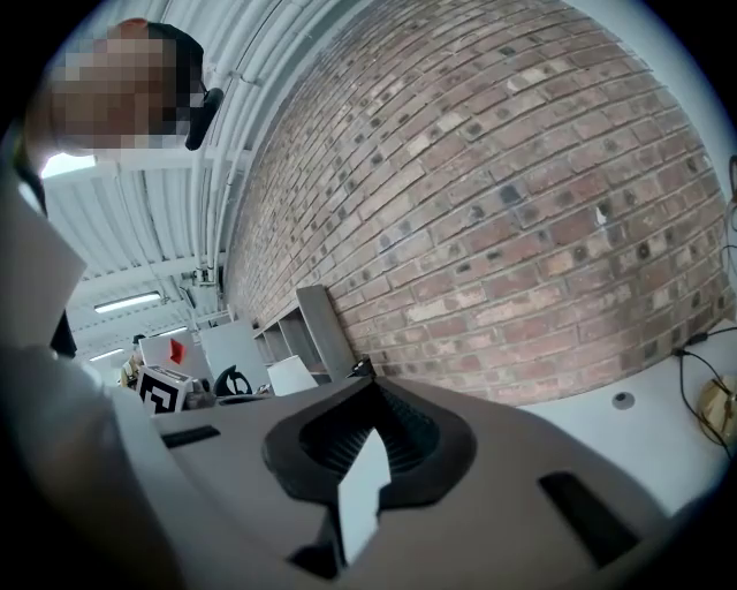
The distance from the camera to pixel (244, 275) comes out to 157 centimeters.
The estimated depth of pixel (532, 256) from the camera is 29 centimeters.
From where the picture was taken, pixel (375, 247) is about 53 centimeters away.
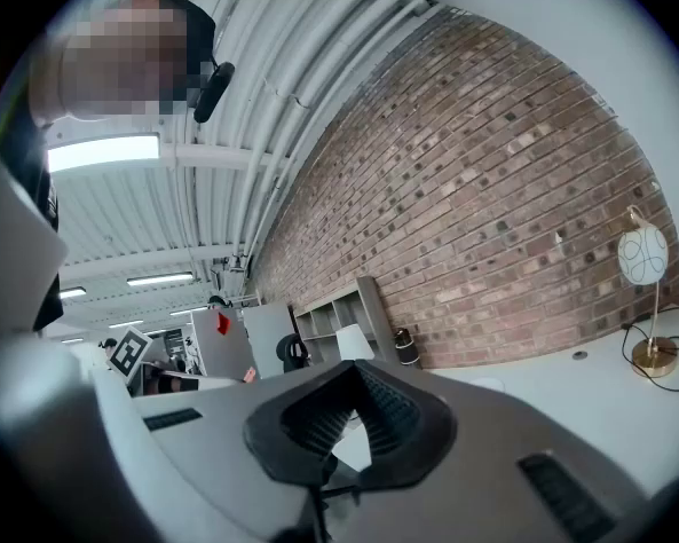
The distance from the camera to pixel (265, 335) comes out to 166 centimeters.
The estimated depth of pixel (307, 338) from the camera is 139 centimeters.
From where the picture was taken, pixel (252, 138) is about 141 centimeters away.
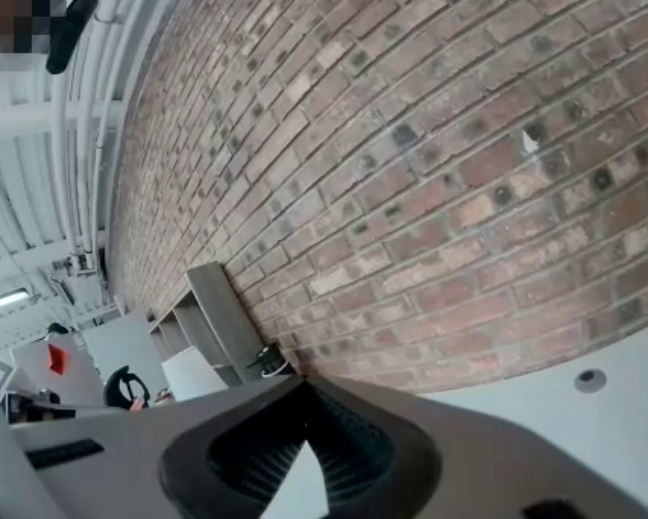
The distance from the camera to pixel (120, 185) comes out to 130 centimeters.
The estimated depth of pixel (331, 193) from the camera is 49 centimeters.
From where the picture was taken, pixel (349, 375) is about 60 centimeters away.
